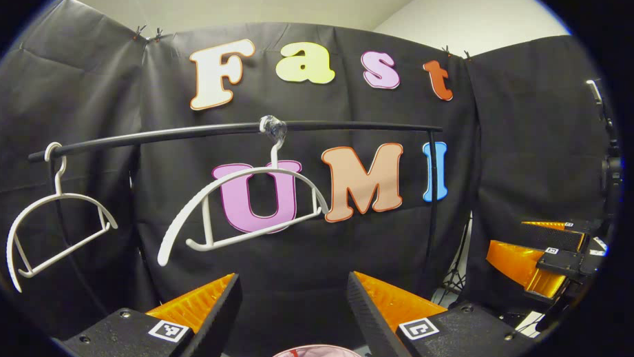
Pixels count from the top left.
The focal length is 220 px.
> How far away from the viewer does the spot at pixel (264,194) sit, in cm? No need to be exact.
75 centimeters
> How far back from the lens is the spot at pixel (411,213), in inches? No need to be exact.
35 inches
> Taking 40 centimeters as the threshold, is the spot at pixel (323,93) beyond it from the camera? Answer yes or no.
Yes
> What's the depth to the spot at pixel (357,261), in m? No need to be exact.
0.83 meters
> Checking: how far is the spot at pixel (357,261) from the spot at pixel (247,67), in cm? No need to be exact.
97 centimeters
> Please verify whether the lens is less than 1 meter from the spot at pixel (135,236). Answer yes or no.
Yes
